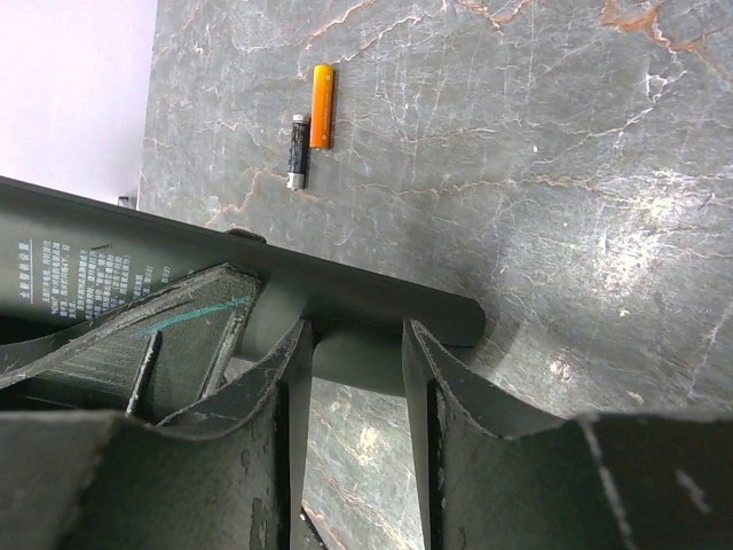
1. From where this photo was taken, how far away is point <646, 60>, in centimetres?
13.0
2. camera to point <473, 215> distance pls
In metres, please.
0.178
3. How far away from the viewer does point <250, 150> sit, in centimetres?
31.7
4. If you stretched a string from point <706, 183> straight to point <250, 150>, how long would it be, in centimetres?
27.0
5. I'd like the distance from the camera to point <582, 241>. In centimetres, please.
14.7
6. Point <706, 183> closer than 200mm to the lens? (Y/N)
Y
